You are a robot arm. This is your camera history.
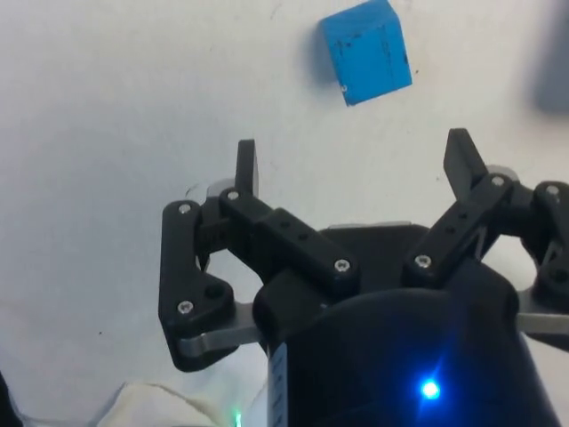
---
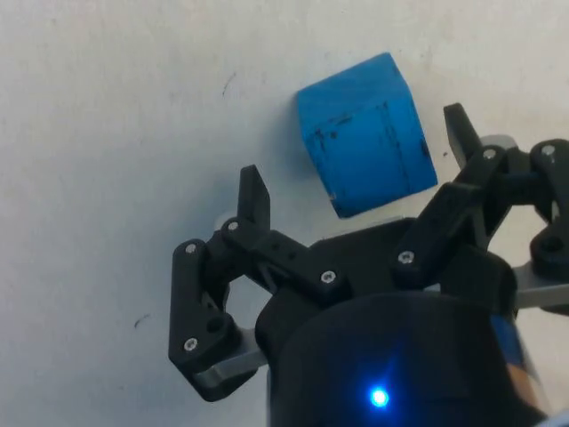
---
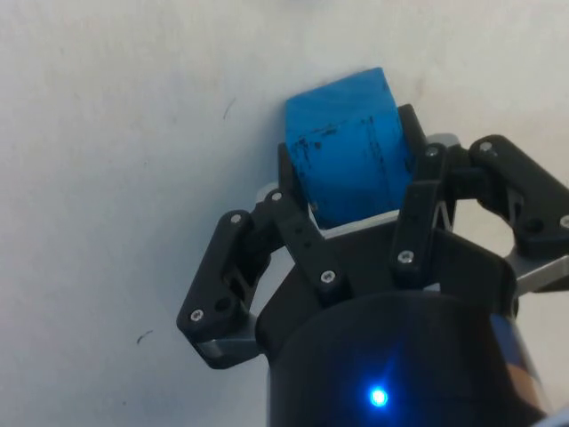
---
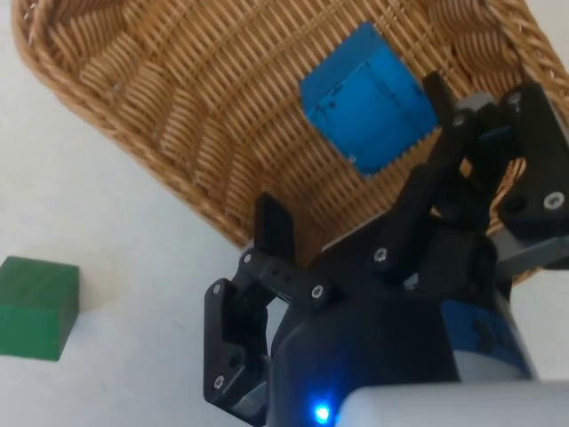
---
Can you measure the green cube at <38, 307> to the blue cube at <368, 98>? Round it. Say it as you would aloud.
twenty-five centimetres
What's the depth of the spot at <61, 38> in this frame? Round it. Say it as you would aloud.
twenty-five centimetres
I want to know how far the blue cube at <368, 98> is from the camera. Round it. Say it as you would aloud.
twenty-six centimetres
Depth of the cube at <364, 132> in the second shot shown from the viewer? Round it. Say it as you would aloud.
twenty-three centimetres
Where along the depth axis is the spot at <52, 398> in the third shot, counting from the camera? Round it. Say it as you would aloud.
forty centimetres
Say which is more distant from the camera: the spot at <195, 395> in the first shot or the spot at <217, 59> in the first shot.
the spot at <195, 395> in the first shot
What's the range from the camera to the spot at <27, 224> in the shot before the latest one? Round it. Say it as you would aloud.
thirty-two centimetres
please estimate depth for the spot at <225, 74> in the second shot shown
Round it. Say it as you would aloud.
twenty-seven centimetres
